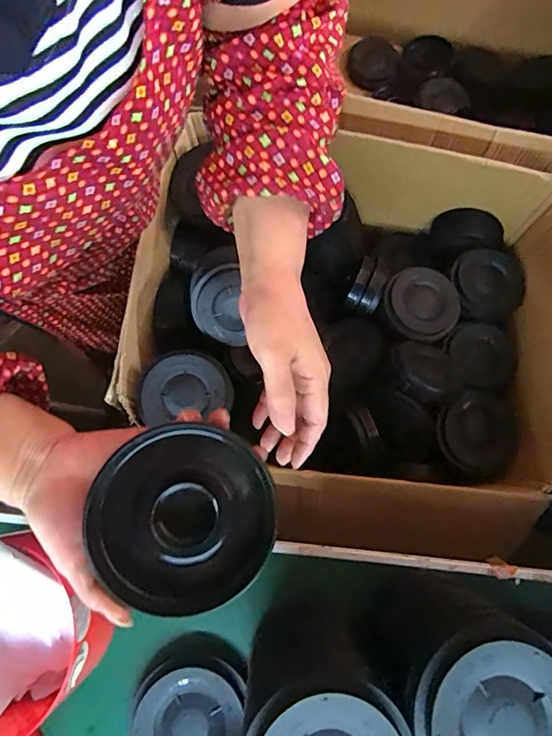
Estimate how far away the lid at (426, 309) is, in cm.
70.3
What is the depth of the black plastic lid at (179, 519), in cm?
30.2
